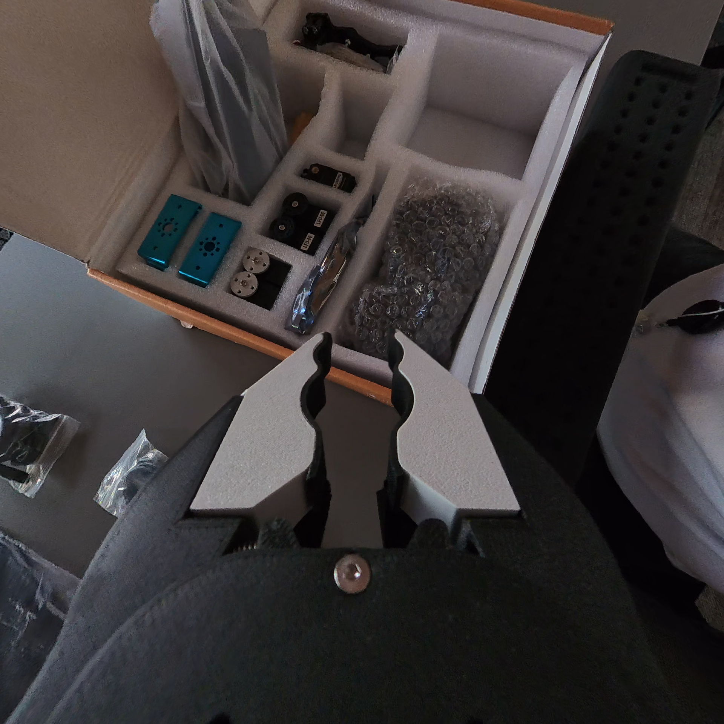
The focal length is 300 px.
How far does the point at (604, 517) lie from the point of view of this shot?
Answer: 381 millimetres
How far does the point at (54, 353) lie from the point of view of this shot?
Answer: 297 millimetres
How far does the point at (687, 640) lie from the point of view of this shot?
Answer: 297 millimetres
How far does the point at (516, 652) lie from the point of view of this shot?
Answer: 42 millimetres
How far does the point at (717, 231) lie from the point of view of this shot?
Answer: 1033 millimetres
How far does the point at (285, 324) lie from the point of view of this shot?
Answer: 218 millimetres
